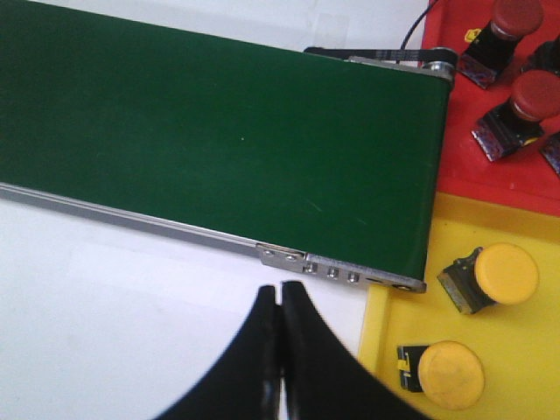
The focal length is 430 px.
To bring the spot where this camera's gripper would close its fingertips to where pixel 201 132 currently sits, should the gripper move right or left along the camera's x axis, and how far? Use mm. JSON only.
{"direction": "left", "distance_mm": 58}

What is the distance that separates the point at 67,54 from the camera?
33.7 centimetres

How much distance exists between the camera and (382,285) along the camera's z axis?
11.81 inches

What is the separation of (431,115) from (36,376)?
355mm

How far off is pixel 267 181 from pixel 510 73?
255mm

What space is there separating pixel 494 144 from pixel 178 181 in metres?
0.25

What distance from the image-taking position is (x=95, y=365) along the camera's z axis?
33.4cm

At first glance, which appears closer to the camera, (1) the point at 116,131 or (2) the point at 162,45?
(1) the point at 116,131

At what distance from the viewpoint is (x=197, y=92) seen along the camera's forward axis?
0.32 m

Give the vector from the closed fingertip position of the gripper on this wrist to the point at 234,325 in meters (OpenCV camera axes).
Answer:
(-0.037, 0.066, 0.223)

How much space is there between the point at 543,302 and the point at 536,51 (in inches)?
8.05

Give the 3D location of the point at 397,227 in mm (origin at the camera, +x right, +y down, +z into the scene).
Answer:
(80, 19, 287)

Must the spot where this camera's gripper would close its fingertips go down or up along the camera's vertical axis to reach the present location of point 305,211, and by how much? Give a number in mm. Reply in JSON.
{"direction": "up", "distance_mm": 24}

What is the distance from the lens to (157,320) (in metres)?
0.34

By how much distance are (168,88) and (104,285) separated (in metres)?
0.17

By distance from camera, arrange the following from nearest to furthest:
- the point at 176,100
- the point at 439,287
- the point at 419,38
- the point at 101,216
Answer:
the point at 176,100 → the point at 439,287 → the point at 101,216 → the point at 419,38

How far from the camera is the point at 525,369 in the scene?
0.32m

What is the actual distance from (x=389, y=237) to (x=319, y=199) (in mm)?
52

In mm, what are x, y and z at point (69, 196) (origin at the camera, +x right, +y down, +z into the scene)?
(-144, -2, 301)

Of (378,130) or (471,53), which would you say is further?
(471,53)

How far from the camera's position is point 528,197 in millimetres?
328

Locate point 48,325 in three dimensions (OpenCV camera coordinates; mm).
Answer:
(-181, 100, 344)

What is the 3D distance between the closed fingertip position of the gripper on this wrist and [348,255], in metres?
0.17

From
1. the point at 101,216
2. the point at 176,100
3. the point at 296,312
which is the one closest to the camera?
the point at 296,312

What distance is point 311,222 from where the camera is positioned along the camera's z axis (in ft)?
0.95

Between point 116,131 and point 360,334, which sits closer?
point 116,131

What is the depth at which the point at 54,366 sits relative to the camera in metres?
0.34
